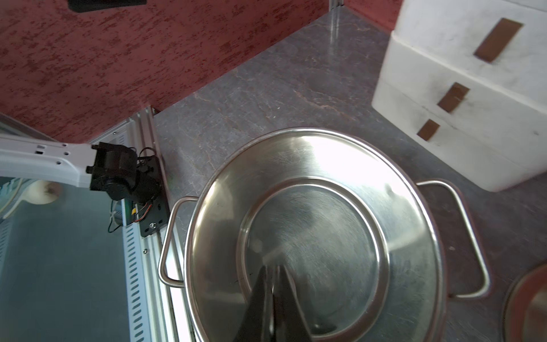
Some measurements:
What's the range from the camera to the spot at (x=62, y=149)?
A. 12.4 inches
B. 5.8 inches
A. 12.4 inches
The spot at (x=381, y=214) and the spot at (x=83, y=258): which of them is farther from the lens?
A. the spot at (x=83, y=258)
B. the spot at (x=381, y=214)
A. the spot at (x=83, y=258)
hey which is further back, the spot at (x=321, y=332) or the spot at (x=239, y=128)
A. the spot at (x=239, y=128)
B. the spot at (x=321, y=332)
A. the spot at (x=239, y=128)
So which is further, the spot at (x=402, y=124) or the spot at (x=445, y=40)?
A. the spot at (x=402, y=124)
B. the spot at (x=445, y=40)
A. the spot at (x=402, y=124)
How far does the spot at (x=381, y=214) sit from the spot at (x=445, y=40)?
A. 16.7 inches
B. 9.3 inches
B. 9.3 inches
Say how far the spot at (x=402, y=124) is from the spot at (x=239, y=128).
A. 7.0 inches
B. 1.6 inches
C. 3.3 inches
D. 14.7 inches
D. 14.7 inches
